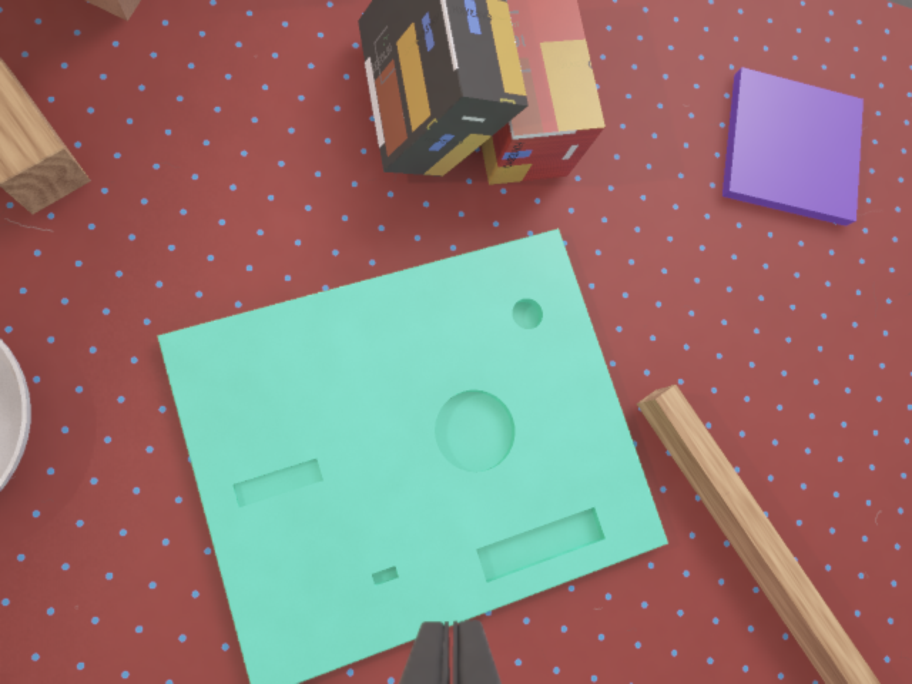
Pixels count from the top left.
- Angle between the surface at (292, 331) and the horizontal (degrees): 0
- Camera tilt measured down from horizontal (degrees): 76
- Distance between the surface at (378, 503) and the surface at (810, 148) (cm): 30
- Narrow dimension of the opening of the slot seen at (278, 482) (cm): 1
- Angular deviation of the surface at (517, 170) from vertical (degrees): 0
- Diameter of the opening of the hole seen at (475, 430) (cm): 4
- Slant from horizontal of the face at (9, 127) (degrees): 0
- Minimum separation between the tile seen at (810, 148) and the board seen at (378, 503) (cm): 10
